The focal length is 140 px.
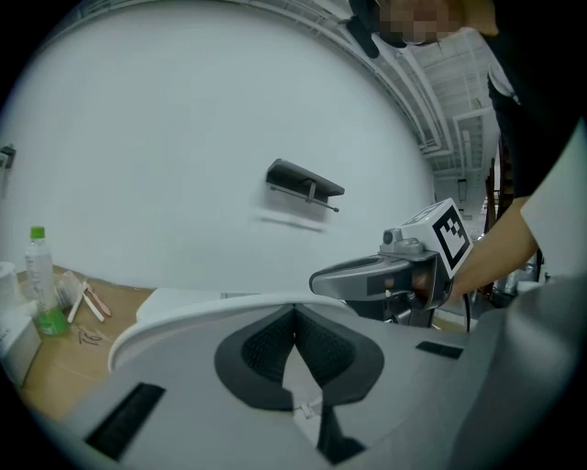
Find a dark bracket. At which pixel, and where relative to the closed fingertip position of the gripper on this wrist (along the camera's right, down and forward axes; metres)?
(305, 179), offset (0.037, -0.243, 0.333)

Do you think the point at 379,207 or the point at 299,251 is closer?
the point at 299,251

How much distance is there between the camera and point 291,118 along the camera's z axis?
1.556ft

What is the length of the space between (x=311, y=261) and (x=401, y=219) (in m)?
0.97

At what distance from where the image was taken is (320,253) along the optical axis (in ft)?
1.90

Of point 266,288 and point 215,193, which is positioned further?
point 266,288

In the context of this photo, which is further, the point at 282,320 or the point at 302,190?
the point at 302,190

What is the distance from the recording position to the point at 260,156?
1.416 ft

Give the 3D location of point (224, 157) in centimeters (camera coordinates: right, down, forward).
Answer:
(-21.5, -24.8, 37.8)

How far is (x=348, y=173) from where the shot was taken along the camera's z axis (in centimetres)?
64.3

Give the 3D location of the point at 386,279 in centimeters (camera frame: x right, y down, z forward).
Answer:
(9.0, 4.1, 11.4)

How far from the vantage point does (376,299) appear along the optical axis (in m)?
0.12

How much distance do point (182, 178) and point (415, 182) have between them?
6.465ft

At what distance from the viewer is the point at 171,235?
12.79 inches

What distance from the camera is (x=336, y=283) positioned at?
0.14m

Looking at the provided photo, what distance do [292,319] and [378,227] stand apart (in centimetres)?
89.5

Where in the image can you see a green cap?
[38,233]

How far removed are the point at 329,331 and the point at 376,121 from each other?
4.462ft

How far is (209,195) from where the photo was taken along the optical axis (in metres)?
0.37
